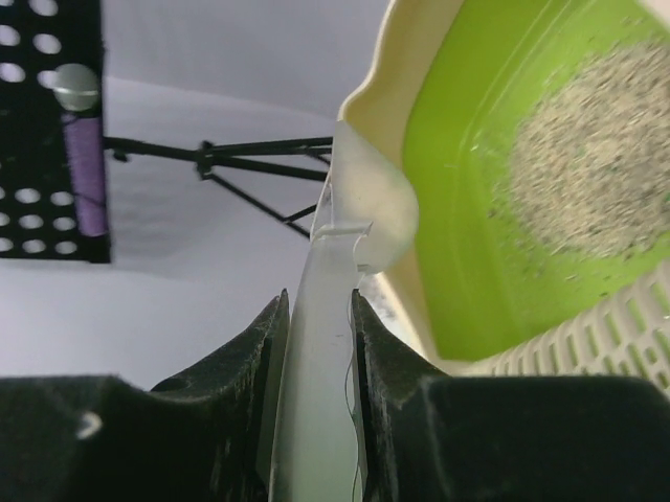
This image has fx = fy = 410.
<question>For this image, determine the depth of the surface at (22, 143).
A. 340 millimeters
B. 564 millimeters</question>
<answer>B. 564 millimeters</answer>
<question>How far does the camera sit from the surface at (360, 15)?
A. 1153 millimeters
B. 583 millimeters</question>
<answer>B. 583 millimeters</answer>
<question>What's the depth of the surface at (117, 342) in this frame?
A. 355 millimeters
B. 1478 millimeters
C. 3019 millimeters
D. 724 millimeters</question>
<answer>D. 724 millimeters</answer>
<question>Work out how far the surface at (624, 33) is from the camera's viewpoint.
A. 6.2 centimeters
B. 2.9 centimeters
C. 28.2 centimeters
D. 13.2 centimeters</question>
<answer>C. 28.2 centimeters</answer>
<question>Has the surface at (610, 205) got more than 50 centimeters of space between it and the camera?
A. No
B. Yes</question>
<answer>A. No</answer>
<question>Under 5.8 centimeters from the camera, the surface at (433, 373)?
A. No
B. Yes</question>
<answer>A. No</answer>
